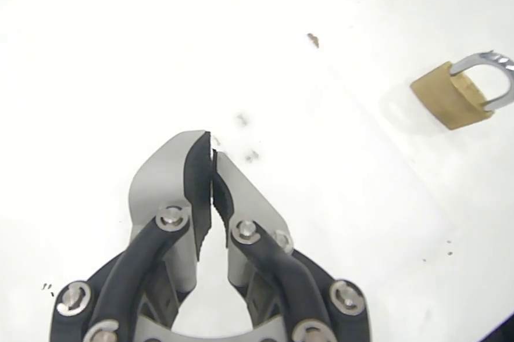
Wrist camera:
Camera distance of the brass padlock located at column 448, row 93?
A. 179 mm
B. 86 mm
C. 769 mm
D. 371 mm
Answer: A.
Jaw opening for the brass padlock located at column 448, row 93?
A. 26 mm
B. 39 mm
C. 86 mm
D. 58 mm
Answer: D.
